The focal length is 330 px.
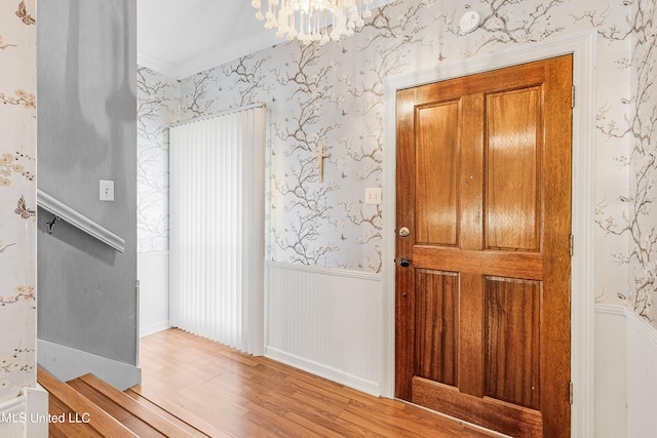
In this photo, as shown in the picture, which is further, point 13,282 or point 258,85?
point 258,85

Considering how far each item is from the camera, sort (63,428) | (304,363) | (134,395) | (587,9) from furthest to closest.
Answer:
(304,363), (134,395), (587,9), (63,428)

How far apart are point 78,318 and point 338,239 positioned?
1.60 m

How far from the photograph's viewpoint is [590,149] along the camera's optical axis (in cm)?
162

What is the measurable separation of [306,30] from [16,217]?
7.65 feet

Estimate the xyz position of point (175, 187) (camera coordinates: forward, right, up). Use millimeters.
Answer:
(3420, -1593, 330)

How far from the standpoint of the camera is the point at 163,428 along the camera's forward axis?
1455 mm

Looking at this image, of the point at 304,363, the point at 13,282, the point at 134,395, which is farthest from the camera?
the point at 304,363

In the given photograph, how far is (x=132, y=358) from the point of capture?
1983 millimetres

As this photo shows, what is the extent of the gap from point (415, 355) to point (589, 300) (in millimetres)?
997

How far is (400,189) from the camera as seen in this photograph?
2127 millimetres

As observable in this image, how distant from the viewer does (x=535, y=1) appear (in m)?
1.73

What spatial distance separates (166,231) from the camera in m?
3.51

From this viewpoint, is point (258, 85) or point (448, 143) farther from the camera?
point (258, 85)

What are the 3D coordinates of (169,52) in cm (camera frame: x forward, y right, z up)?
(315, -151, 159)

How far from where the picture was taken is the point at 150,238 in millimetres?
3352

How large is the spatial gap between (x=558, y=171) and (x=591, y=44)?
2.03ft

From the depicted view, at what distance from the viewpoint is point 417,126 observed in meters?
2.08

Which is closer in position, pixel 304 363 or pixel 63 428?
pixel 63 428

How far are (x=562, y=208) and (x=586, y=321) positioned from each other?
1.87 feet

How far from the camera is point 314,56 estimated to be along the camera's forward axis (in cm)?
250

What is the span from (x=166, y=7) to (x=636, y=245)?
318cm

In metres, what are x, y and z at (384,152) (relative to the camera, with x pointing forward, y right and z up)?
(2.17, 0.37, 0.44)
